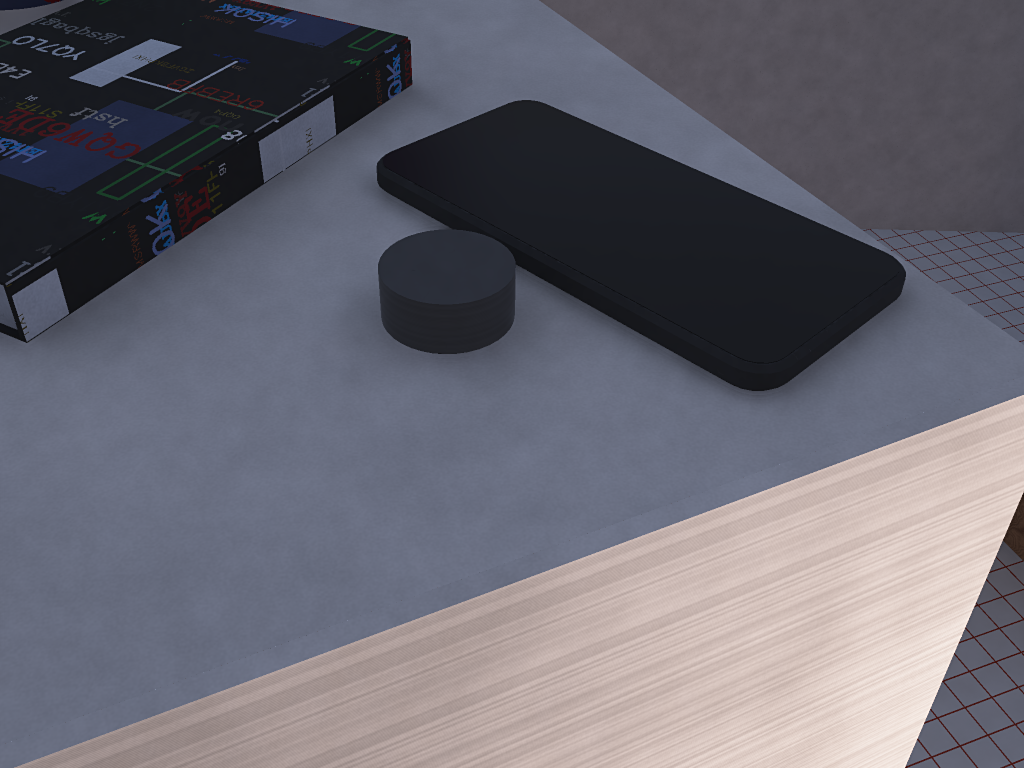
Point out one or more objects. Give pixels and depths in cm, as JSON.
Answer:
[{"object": "phone", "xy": [649, 240], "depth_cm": 30.3}]

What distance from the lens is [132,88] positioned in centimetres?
35.1

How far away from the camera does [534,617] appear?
0.227 meters

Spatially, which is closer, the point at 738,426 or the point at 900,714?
the point at 738,426

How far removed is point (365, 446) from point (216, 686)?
2.66 inches

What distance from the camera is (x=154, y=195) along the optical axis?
300mm

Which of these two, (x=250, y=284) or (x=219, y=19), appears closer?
(x=250, y=284)

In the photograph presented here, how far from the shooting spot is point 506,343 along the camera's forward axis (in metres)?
0.279

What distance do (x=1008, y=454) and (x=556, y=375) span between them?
0.117 meters

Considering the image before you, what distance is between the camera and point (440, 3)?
463 mm

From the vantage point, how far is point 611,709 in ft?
0.864

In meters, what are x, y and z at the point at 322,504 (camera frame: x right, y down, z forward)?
(-0.040, 0.025, 0.233)

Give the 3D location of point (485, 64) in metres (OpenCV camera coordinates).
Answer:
(-0.010, -0.120, 0.414)

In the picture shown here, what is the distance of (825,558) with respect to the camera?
0.879 ft

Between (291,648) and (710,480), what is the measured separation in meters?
0.096

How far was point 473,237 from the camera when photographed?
28.9 cm

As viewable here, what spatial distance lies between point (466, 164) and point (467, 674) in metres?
0.166
